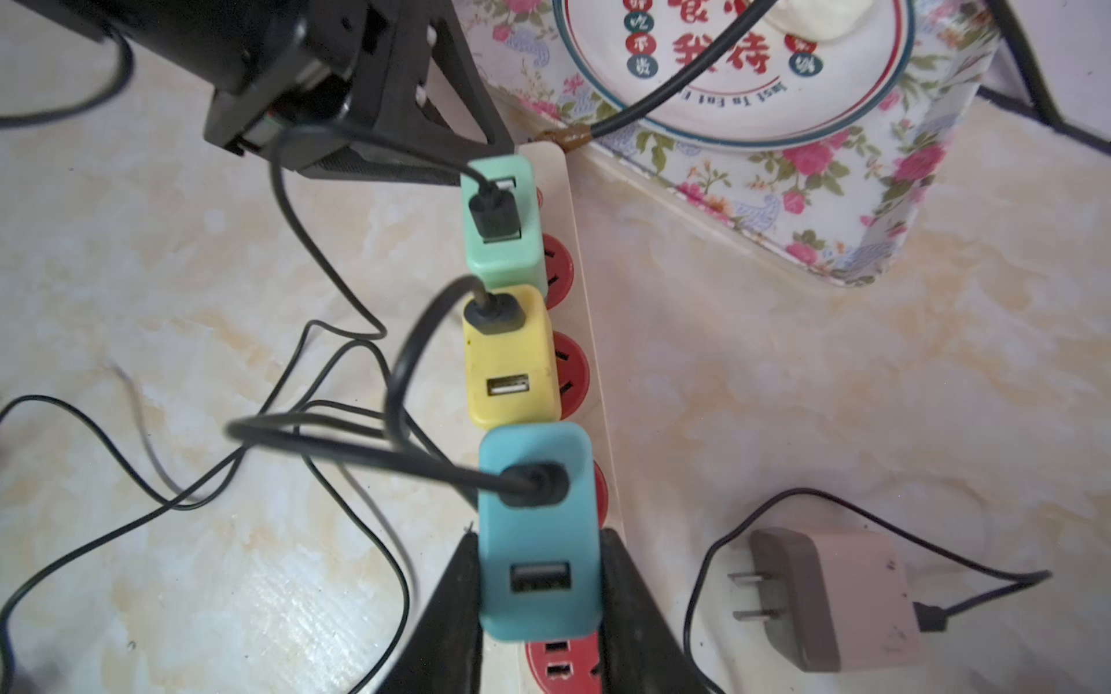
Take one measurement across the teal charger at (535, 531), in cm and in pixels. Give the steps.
Real size ≈ 2.6 cm
Opposite edges: (479, 532), (598, 531)
Size in pixels = √((598 − 479)² + (532 − 531)²) = 119 px
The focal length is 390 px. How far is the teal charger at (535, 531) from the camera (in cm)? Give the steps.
Distance from the camera = focal length × real size / size in pixels = 390 × 2.6 / 119 = 8.5 cm
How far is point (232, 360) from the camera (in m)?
0.203
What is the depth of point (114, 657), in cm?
16.8
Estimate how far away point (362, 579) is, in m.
0.173
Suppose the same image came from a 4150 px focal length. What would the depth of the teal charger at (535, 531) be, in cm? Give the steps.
Distance from the camera = focal length × real size / size in pixels = 4150 × 2.6 / 119 = 90.7 cm
